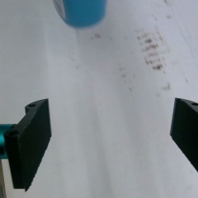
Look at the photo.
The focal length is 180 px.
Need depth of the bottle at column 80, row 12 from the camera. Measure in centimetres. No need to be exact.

17 cm

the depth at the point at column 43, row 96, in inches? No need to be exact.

10 in

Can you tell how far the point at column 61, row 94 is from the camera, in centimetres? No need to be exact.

25 cm

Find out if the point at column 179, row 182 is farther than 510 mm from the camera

no

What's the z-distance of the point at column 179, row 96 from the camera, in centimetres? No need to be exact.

26 cm

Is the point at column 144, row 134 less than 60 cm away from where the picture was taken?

yes

